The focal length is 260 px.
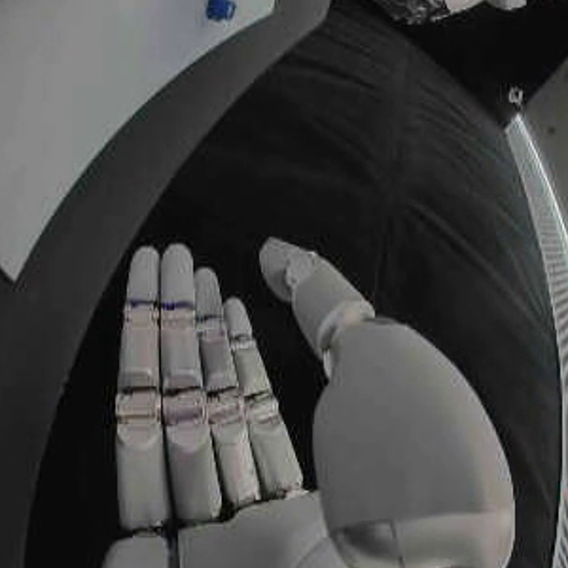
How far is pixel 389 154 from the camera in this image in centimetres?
109.1

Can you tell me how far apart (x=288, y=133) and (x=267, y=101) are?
0.182 metres

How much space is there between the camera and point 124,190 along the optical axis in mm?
207

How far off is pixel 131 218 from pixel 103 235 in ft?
0.136

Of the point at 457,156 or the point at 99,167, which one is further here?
the point at 457,156

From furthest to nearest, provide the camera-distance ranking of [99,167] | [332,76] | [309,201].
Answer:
[332,76], [309,201], [99,167]

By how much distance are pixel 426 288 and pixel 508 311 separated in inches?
24.14

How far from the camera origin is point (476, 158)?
54.03 inches

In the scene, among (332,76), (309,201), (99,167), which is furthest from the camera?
(332,76)

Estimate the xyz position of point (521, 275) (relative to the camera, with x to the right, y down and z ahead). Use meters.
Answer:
(1.407, -0.121, 1.134)

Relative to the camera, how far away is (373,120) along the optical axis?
3.795 feet

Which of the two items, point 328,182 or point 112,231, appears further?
point 328,182

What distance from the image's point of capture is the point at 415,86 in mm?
1446

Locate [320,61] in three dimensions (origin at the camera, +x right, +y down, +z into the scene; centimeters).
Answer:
(17.7, -99.3, 124.9)

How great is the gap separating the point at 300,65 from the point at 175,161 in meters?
1.229

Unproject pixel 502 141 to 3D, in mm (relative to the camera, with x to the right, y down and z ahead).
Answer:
(1893, -1153, 1700)

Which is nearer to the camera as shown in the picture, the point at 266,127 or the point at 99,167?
the point at 99,167

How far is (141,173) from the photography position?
0.735 feet

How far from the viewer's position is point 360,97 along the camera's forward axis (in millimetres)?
1202

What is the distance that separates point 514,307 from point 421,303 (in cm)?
73.7

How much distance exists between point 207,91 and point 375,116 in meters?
1.165

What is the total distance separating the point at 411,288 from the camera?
34.08 inches

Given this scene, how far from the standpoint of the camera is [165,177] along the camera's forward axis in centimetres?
27.1
